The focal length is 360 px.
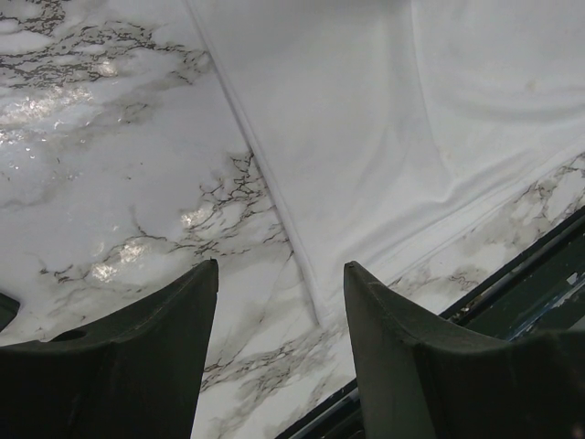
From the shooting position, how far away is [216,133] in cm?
20.1

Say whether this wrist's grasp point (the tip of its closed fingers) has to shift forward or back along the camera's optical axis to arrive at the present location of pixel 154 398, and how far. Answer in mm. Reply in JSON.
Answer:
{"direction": "back", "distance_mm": 66}

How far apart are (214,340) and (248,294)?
4.0 cm

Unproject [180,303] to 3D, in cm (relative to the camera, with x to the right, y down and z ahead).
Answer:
(-3.3, 2.3, 10.1)

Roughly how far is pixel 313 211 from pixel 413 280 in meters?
0.121

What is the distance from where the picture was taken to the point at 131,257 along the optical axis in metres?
0.205

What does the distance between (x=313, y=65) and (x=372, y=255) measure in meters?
0.143

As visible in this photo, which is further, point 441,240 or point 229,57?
point 441,240

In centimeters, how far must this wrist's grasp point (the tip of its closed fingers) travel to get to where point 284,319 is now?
12.4

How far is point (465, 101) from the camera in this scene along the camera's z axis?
0.259m

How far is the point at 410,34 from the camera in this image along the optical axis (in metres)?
0.225

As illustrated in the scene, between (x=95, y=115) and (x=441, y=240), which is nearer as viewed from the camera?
(x=95, y=115)

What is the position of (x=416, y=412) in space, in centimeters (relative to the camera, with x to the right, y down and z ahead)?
(2.2, 3.4, 6.5)

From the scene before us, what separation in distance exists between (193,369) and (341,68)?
0.183 m

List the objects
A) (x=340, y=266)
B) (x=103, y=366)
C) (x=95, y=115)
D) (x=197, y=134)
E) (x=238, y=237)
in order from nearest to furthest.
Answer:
1. (x=103, y=366)
2. (x=95, y=115)
3. (x=197, y=134)
4. (x=238, y=237)
5. (x=340, y=266)

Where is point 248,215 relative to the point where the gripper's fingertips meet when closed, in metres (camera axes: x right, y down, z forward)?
(-0.023, -0.024, 0.076)

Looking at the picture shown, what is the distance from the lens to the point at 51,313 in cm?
19.7

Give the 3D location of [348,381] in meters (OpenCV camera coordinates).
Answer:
(0.047, 0.139, 0.313)

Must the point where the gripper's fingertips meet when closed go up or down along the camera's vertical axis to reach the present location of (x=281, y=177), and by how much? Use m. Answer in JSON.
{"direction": "up", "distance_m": 0.047}

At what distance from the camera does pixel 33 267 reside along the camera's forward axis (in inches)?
7.34

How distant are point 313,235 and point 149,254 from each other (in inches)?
4.15

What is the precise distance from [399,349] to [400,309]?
2.2 cm

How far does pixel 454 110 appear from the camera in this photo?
25.8 cm

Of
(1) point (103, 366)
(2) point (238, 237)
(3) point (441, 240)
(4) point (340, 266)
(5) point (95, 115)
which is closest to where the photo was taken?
(1) point (103, 366)

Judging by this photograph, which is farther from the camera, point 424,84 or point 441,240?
point 441,240

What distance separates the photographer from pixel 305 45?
0.203m

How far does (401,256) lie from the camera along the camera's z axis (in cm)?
28.7
